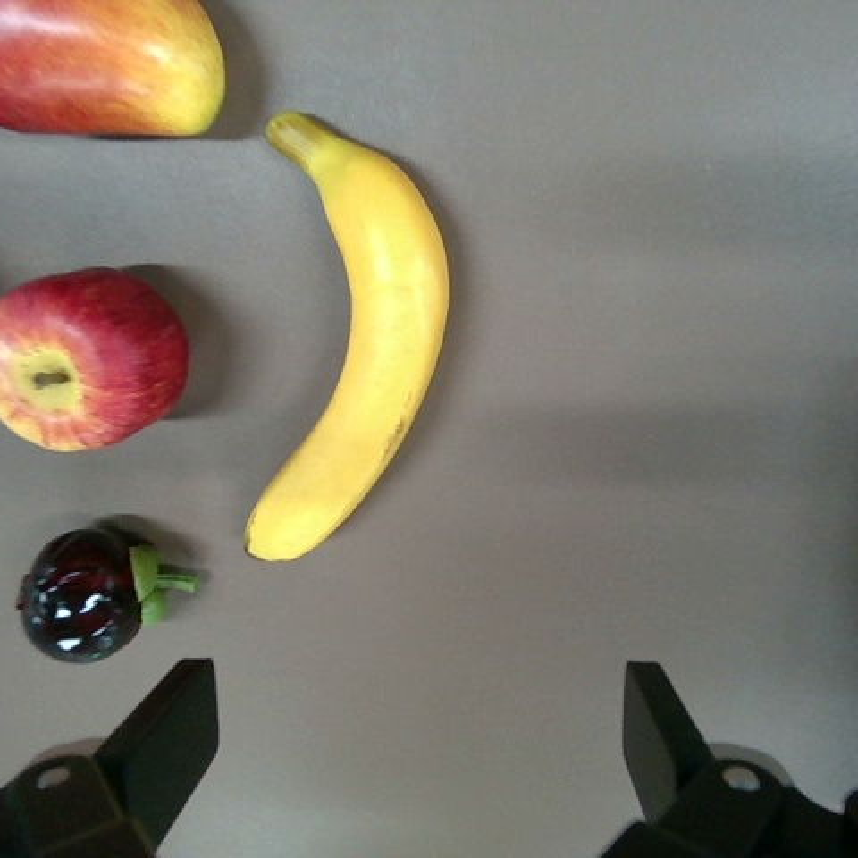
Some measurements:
Which way, rightward or leftward in the camera's view, must the oblong mango be slid to knock into the long curved banana? Return JSON.
=> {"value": "rightward"}
If image x increased to the left instead, would the x of the long curved banana minus the x of the oblong mango be positive or negative? Return JSON.
=> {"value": "negative"}
Which of the long curved banana or the oblong mango survives longer if the picture is cropped upward from its bottom? Return JSON.
=> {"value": "the oblong mango"}
